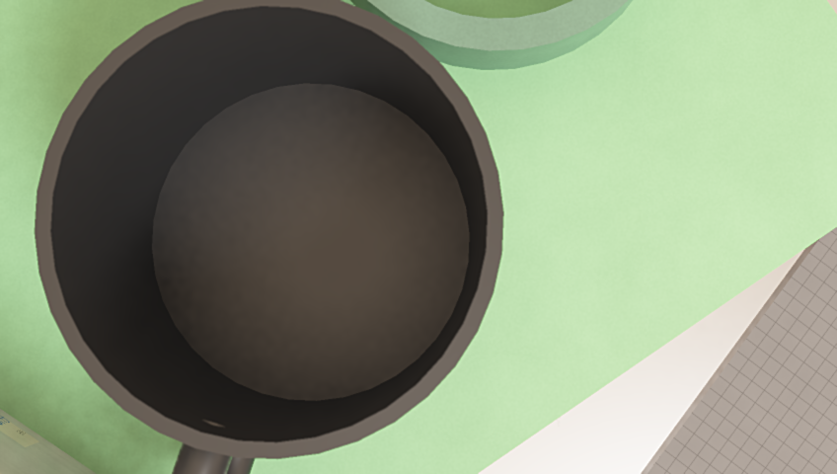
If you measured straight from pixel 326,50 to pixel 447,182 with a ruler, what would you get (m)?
Approximately 0.056 metres.

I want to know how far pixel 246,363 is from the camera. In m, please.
The depth is 0.286 metres.

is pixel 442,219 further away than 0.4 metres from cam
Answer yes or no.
no

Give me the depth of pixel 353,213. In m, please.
Approximately 0.288 metres.

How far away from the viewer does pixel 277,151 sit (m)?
Pixel 277,151 sits about 0.288 metres away.

